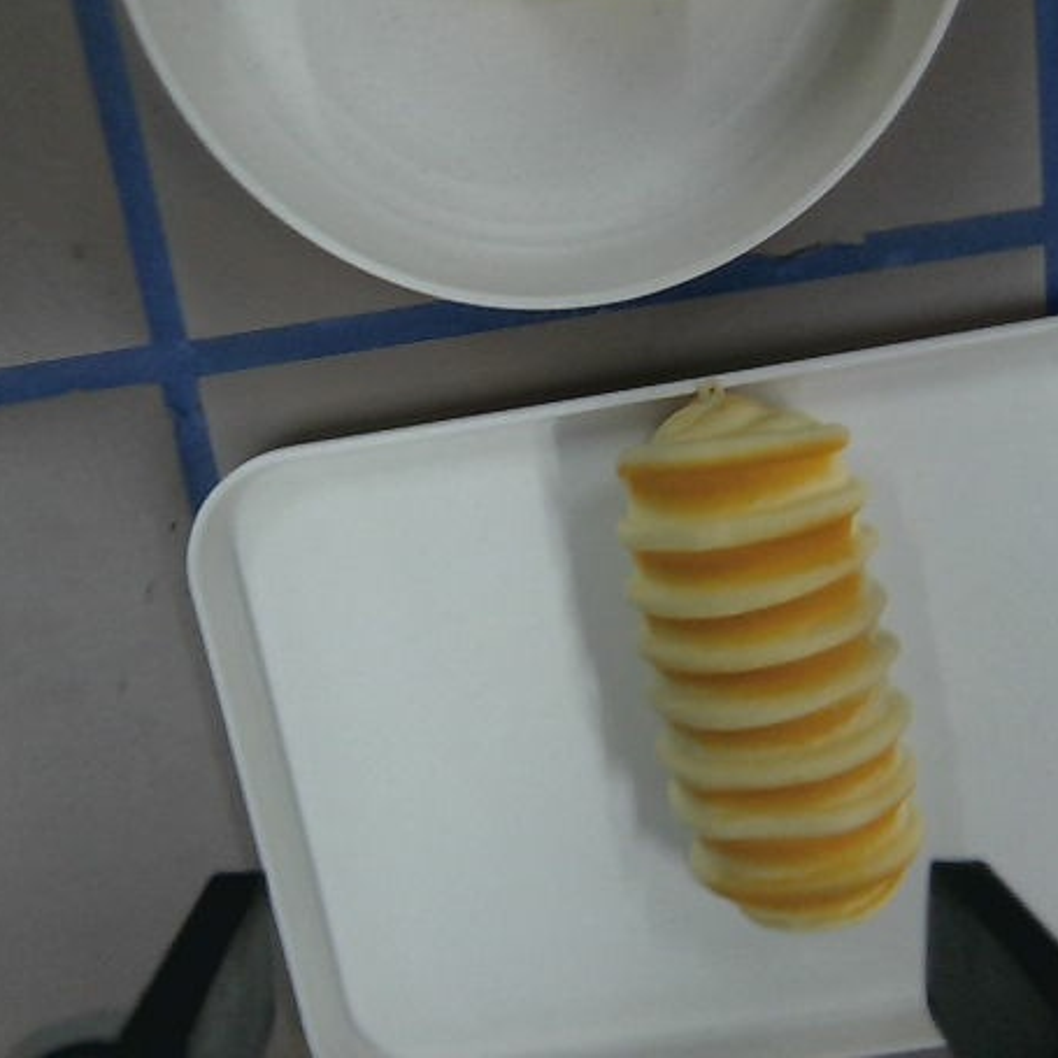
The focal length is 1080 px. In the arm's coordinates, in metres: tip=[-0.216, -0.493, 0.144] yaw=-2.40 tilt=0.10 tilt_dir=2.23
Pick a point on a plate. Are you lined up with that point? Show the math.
Plate: pixel (498, 133)
Where the gripper would land: (558, 590)
Offset right in the picture ≈ -0.015 m
Offset up in the picture ≈ 0.123 m
Picture right, in the arm's axes = (cos(yaw), sin(yaw)) = (cos(-2.40), sin(-2.40)) = (-0.737, -0.675)
Picture up, in the arm's axes = (-sin(yaw), cos(yaw)) = (0.675, -0.737)
Move = offset right × picture right + offset up × picture up = -0.015 × (-0.737, -0.675) + 0.123 × (0.675, -0.737) = (0.094, -0.081) m
New position = tip + move = (-0.216, -0.493) + (0.094, -0.081) = (-0.122, -0.574) m
Length of the move = √(0.094² + (-0.081)²) = 0.124 m
Lined up (within 0.02 m)? 0.124 ≥ 0.02, so no
